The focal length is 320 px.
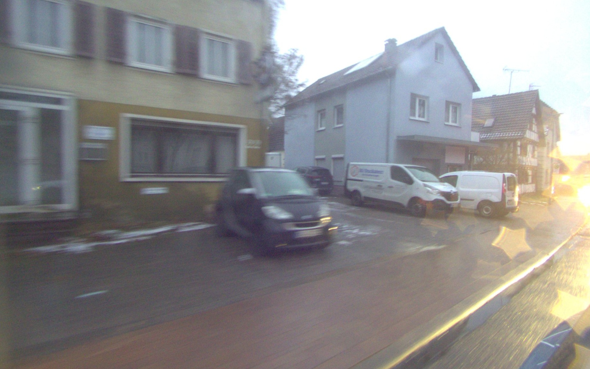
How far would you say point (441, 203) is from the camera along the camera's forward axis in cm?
1146

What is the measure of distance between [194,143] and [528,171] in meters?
29.3

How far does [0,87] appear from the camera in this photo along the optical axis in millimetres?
6291

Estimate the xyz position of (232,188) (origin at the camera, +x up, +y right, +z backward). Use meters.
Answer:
(-0.08, -1.29, -6.61)

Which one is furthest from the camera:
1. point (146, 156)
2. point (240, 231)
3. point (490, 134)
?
point (490, 134)

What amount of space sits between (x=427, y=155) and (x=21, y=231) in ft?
53.9

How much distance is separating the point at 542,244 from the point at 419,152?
919 centimetres

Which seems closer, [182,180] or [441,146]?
[182,180]

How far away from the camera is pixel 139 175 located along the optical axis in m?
8.22

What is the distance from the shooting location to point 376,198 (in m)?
13.4

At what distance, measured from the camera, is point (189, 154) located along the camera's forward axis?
29.8 ft

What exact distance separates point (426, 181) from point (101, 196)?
1025 centimetres

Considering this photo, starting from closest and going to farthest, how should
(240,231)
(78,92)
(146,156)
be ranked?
1. (240,231)
2. (78,92)
3. (146,156)

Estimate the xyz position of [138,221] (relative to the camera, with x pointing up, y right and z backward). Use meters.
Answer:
(-0.87, -3.84, -7.83)

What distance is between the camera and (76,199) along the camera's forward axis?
7.39 metres

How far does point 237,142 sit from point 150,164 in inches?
99.3

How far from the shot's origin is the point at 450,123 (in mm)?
17713

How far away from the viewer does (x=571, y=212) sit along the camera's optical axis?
15707 mm

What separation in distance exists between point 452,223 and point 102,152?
10.2 m

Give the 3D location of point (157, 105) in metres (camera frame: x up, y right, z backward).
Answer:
(1.95, -3.56, -8.23)

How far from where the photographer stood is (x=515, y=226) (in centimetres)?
1011

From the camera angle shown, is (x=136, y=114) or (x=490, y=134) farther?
(x=490, y=134)

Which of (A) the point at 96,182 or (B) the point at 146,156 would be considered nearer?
(A) the point at 96,182
